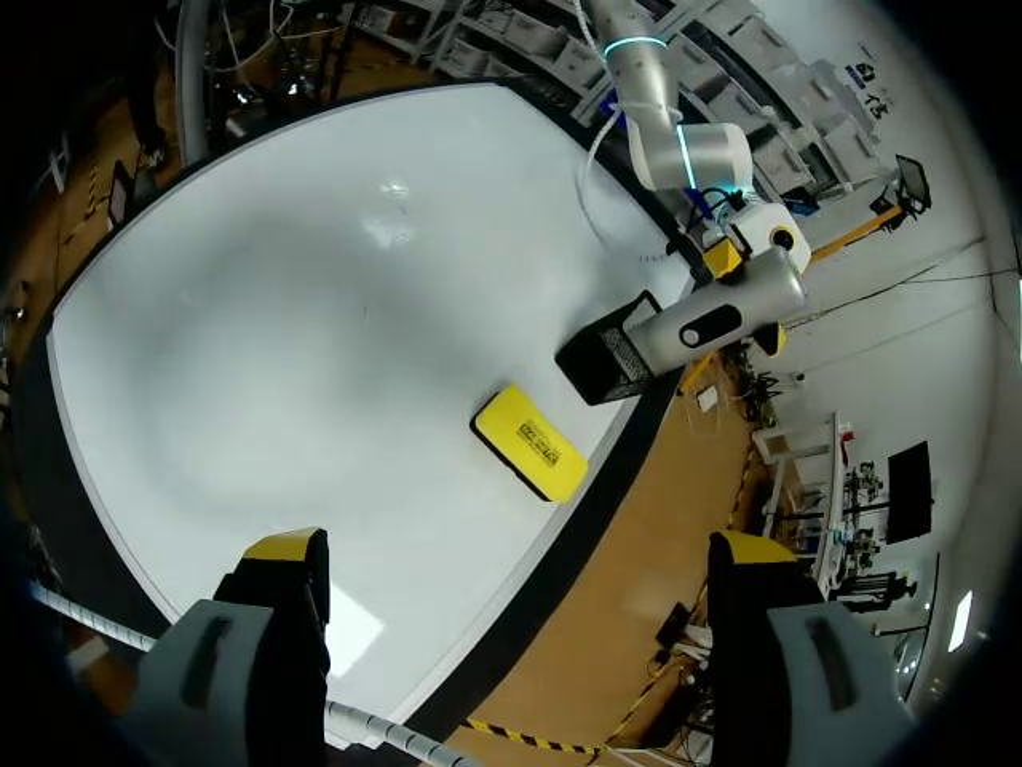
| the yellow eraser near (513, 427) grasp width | 2.1 inches. |
